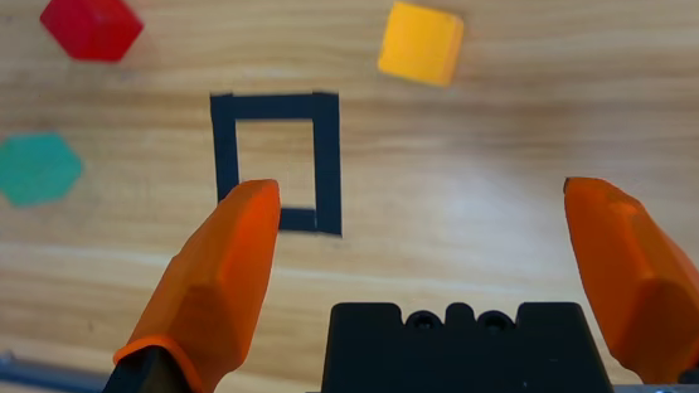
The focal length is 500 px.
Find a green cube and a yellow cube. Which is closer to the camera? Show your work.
Green cube: pixel (38, 168), depth ≈ 37.0 cm
Yellow cube: pixel (421, 43), depth ≈ 27.9 cm
Compare the depths: 27.9 < 37.0
Answer: yellow cube
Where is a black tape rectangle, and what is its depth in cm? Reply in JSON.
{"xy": [325, 158], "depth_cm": 34.8}
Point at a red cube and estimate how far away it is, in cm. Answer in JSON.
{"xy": [90, 20], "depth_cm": 33.4}
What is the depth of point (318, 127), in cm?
34.6
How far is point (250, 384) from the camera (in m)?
0.393
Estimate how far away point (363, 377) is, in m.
0.070
